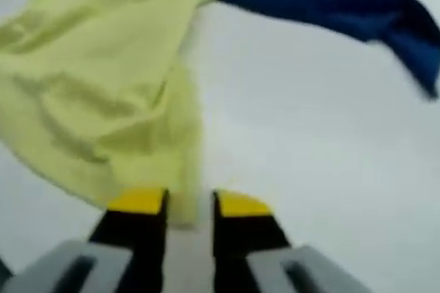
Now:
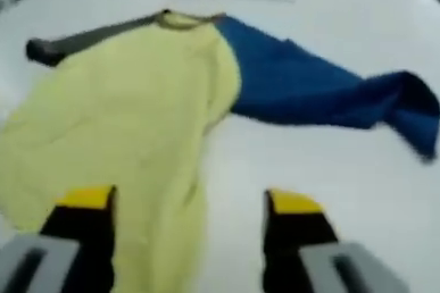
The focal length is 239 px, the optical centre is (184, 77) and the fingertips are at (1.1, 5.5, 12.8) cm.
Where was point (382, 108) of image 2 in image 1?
[380, 25]
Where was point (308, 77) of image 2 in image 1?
out of view
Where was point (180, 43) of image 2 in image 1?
out of view
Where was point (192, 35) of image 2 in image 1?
out of view
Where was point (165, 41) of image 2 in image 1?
out of view
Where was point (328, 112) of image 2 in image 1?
[322, 14]
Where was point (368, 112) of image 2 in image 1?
[365, 25]
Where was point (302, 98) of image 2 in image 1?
out of view
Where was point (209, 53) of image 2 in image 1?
out of view
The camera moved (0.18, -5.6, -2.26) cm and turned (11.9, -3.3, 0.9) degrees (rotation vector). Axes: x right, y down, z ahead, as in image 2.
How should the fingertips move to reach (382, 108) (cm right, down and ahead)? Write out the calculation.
Same point in image 1: (380, 25)
Lens distortion: too large to triangulate
Depth by eye ≈ 17.9 cm
Right of the camera ≈ 20.0 cm
Down from the camera ≈ 3.1 cm
From the fingertips = (right, down, depth) - fingertips = (20.0, 3.1, 17.9) - (1.1, 5.5, 12.8) = (18.9, -2.4, 5.1) cm
If I closed now, would that point be between the fingertips? no
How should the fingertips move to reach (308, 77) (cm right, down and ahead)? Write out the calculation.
Same point in image 1: out of view, so can't triangulate
Depth by eye ≈ 24.5 cm
Right of the camera ≈ 14.0 cm
Down from the camera ≈ 0.0 cm
From the fingertips = (right, down, depth) - fingertips = (14.0, 0.0, 24.5) - (1.1, 5.5, 12.8) = (12.9, -5.5, 11.7) cm
If I closed now, would that point be between the fingertips? no
